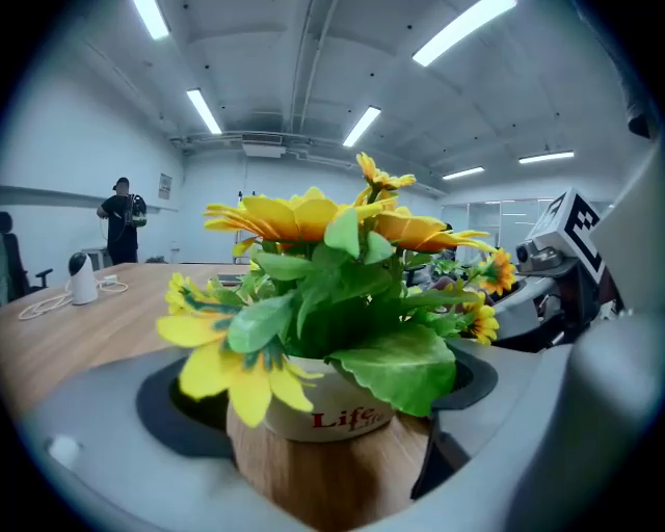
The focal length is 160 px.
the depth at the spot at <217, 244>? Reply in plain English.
The z-distance from the camera to the spot at <217, 244> is 3.37 m.
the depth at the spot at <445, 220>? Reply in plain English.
The z-distance from the camera to the spot at <445, 220> is 4.80 m.
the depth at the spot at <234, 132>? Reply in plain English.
The z-distance from the camera to the spot at <234, 132> is 2.31 m.
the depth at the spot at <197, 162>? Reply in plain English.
The z-distance from the camera to the spot at <197, 162> is 2.88 m.
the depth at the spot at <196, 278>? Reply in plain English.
The z-distance from the camera to the spot at <196, 278> is 0.40 m.
